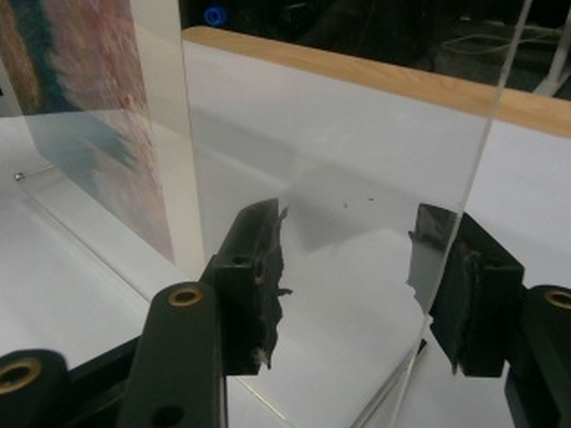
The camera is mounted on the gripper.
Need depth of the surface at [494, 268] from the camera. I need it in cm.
About 7.2 cm
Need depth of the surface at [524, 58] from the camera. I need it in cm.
About 165.7 cm
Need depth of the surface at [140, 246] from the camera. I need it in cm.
About 27.2 cm
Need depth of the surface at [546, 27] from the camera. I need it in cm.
About 172.1 cm
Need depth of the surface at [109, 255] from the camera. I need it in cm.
About 27.2 cm
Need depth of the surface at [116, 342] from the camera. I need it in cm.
About 22.2 cm
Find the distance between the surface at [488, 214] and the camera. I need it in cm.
About 24.3 cm
